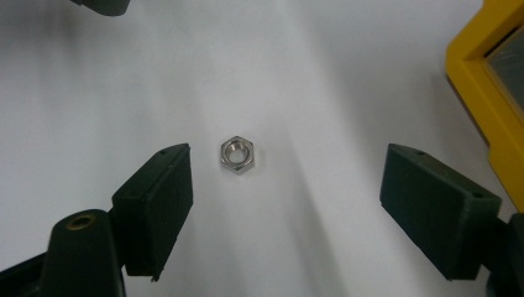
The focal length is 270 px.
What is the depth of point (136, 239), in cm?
6.8
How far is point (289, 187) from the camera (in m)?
0.17
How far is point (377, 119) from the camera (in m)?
0.19
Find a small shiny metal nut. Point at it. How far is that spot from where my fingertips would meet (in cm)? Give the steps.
Where the fingertips would meet: at (282, 163), depth ≈ 11.2 cm
Small shiny metal nut: at (237, 150), depth ≈ 17.9 cm
Forward = object depth - fingertip depth = 17.9 - 11.2 = 6.7 cm
Right of the fingertips ≈ -2.5 cm
Down from the fingertips ≈ -0.5 cm
Distance = √(forward² + right² + down²) = √(6.7² + (-2.5)² + (-0.5)²) = 7.2 cm
